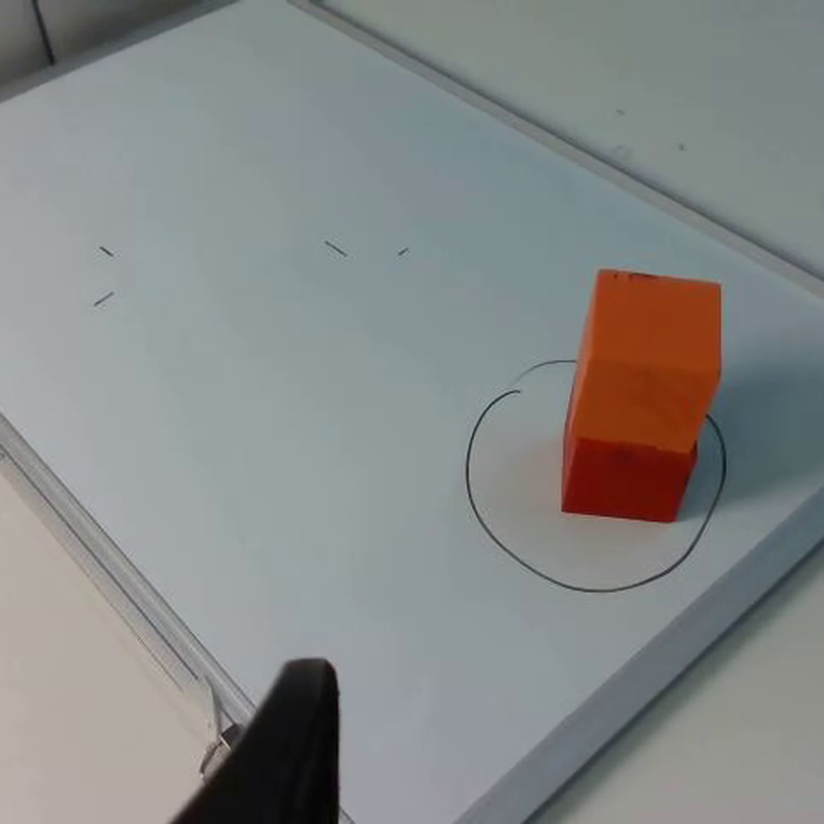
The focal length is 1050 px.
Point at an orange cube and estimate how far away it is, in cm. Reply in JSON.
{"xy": [649, 359], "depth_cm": 40.4}
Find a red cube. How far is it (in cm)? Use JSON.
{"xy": [624, 476], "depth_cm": 45.5}
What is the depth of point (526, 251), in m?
0.60
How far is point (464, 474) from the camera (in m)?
0.50
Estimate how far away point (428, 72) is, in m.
0.73
